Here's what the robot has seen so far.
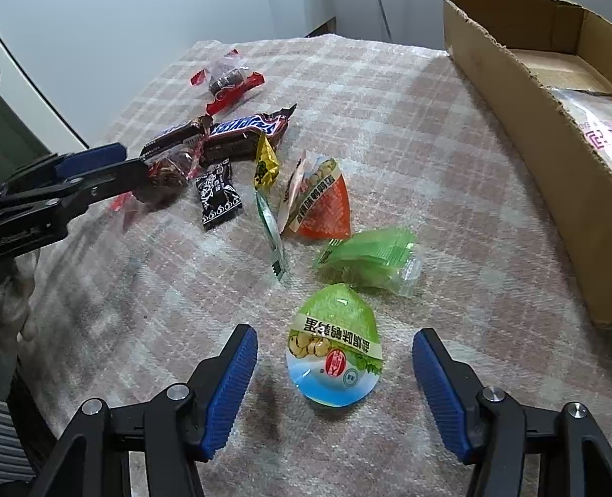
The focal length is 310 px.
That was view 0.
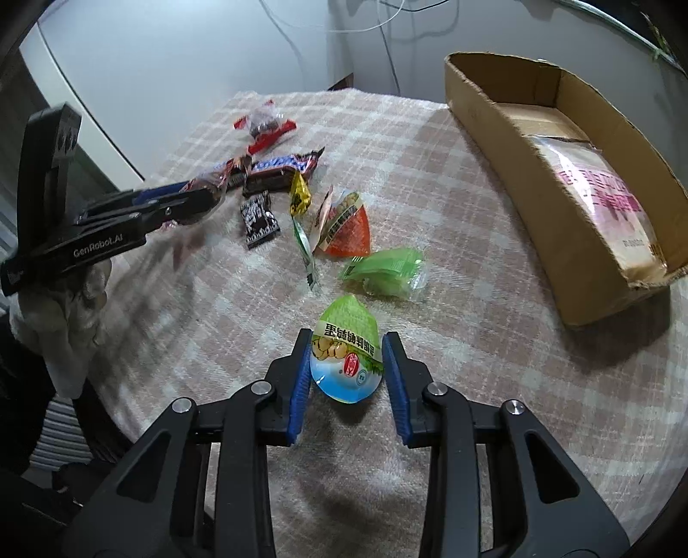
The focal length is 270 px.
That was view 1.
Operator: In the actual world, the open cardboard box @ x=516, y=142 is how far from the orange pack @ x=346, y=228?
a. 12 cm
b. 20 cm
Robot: a.
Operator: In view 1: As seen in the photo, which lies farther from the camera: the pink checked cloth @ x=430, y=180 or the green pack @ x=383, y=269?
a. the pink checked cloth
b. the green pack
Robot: a.
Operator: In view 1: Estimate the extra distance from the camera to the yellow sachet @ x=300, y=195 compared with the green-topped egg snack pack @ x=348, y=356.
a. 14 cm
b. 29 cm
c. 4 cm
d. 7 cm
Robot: d.
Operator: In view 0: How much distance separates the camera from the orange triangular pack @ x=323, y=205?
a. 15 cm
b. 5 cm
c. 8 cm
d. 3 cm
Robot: a.
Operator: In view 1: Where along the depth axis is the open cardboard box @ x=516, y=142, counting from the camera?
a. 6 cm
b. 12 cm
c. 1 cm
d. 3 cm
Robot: b.
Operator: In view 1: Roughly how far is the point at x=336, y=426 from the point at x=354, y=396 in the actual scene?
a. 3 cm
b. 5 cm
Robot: a.
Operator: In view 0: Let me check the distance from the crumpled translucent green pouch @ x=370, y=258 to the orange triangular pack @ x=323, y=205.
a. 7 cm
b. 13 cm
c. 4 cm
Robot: c.
